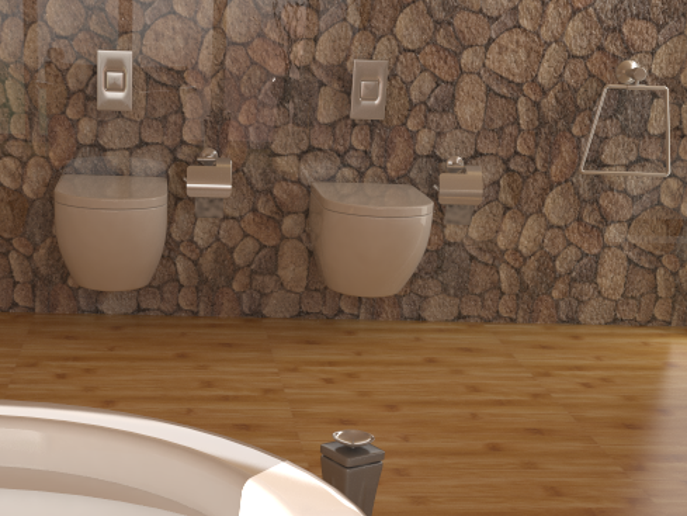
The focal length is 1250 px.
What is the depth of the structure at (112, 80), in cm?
427.3
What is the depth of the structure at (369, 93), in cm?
434.0
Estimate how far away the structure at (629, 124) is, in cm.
437.5
